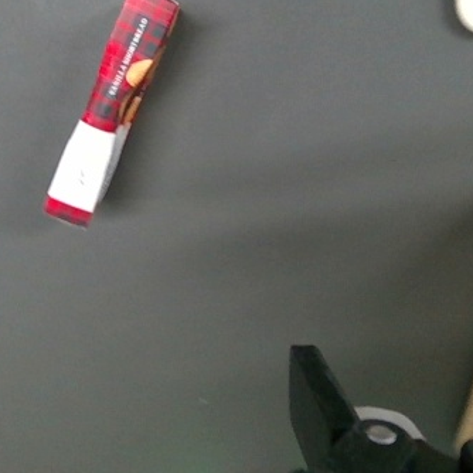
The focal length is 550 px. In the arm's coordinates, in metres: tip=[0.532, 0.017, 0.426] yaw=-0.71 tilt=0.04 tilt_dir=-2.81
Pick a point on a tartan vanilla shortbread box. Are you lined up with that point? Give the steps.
Tartan vanilla shortbread box: pixel (147, 19)
Spot straight below the gripper: (159, 144)
Error right in the image ≈ -0.005 m
Error up in the image ≈ 0.118 m
Image right, in the arm's axes = (cos(yaw), sin(yaw)) = (cos(-0.71), sin(-0.71)) = (0.758, -0.652)
Image up, in the arm's axes = (-sin(yaw), cos(yaw)) = (0.652, 0.758)
Move = error right * image right + error up * image up = -0.005 * (0.758, -0.652) + 0.118 * (0.652, 0.758) = (0.073, 0.093) m
Target = tip + move = (0.532, 0.017) + (0.073, 0.093) = (0.605, 0.110) m
Distance to move = sqrt(0.073^2 + 0.093^2) = 0.118 m
Lined up (within 0.02 m)? 0.118 >= 0.02, so no
